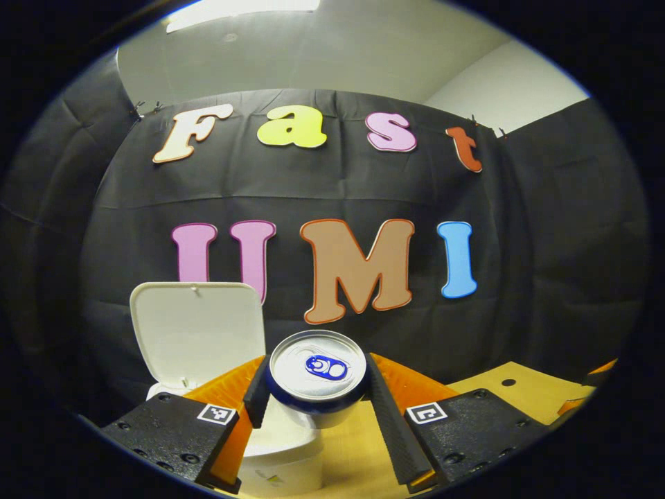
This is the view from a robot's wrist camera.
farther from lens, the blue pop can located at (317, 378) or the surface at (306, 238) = surface at (306, 238)
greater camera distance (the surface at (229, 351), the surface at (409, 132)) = surface at (409, 132)
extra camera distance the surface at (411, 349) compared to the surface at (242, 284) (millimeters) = 300
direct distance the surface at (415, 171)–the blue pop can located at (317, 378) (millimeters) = 676
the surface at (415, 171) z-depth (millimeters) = 611
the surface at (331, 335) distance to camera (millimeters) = 127
